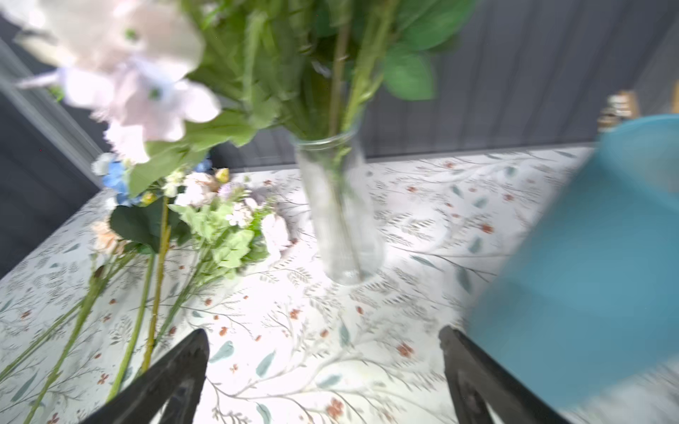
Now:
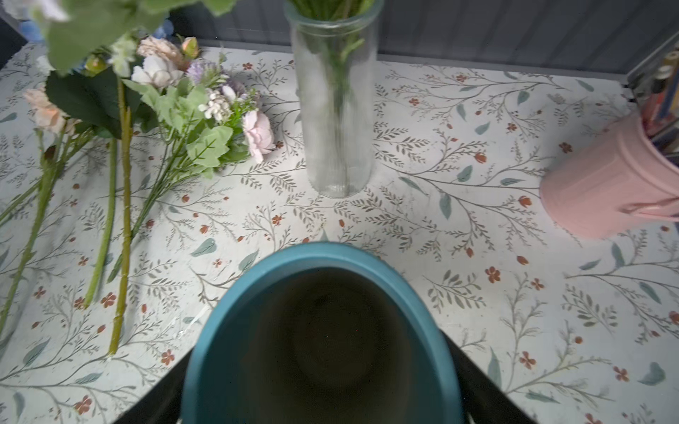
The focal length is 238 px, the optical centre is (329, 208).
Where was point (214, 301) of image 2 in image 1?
[228, 417]
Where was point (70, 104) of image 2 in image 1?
[124, 228]
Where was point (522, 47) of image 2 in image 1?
[496, 134]
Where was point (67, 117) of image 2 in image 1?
[120, 239]
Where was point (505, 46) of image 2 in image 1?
[481, 136]
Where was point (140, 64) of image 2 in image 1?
[183, 191]
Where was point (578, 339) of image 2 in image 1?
out of view
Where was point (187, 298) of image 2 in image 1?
[201, 414]
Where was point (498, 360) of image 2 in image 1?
out of view
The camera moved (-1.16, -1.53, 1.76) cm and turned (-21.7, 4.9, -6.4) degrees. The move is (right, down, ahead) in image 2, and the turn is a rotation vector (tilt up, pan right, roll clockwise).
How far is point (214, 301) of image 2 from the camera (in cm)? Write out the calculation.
In image 1: (228, 417)
Lens distortion: small, but non-square pixels can throw off triangulation
Depth ≈ 27.8 cm
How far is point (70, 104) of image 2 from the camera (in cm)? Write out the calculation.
In image 1: (124, 228)
Lens distortion: small
Without the rotation = (124, 228) rotated by (21.7, -4.9, 6.4) degrees = (75, 105)
Shift in x = 75 - 70 = 5 px, too small to triangulate
Depth ≈ 30.6 cm
